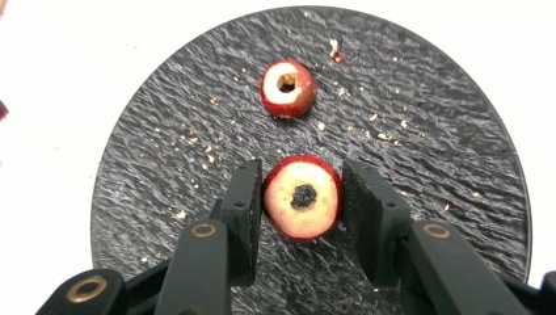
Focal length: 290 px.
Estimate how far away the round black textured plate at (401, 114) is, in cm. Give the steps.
Actual size ≈ 20.2 cm
Opposite edges: (109, 142), (510, 143)
Size in the image = sqrt((510 - 109)^2 + (143 - 142)^2) = 401 px
Distance = focal length * actual size / size in the image = 290 * 20.2 / 401 = 14.6 cm
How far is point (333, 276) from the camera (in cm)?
13.7
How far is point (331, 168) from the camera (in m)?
0.101
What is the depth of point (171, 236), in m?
0.156
